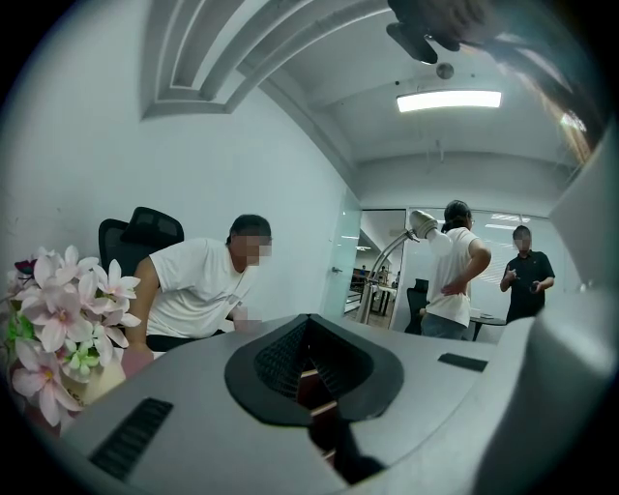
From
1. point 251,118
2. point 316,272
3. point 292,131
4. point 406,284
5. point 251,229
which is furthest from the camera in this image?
point 406,284

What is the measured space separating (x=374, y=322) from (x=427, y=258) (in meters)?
1.861

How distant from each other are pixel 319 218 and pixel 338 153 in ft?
5.041

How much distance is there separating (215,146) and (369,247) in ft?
13.487

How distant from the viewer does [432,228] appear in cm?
25.6

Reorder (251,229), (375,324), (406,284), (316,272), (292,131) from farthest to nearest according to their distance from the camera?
(375,324), (406,284), (316,272), (292,131), (251,229)

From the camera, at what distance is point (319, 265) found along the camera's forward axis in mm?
1948

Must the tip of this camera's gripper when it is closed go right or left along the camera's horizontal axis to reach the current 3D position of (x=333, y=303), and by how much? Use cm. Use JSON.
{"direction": "right", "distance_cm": 39.7}

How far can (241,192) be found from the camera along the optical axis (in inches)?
40.57

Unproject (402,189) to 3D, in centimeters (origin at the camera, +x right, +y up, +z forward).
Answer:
(178.6, 105.0, 239.5)

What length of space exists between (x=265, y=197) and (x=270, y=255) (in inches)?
20.39

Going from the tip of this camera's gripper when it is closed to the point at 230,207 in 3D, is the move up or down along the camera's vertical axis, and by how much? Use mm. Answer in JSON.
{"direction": "up", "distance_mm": 331}

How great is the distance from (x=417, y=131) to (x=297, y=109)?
200.9 cm

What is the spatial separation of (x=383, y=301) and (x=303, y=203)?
368.5 centimetres

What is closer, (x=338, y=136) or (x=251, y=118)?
(x=251, y=118)

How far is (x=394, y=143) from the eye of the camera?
2188mm

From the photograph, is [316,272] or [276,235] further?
[316,272]

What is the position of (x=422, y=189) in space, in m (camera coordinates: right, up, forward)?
(2.074, 1.012, 2.183)

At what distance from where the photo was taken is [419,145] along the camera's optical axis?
1997mm

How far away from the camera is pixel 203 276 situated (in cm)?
50.3

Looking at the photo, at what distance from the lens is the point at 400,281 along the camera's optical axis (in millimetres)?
2213

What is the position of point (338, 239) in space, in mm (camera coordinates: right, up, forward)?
(481, 94, 2277)

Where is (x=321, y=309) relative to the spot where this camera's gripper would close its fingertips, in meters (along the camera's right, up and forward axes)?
(0.186, -0.911, 1.953)

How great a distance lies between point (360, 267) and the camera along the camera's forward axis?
13.648ft

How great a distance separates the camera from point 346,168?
2.713 m

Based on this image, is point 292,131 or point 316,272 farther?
point 316,272

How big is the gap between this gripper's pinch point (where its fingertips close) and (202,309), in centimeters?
64.5
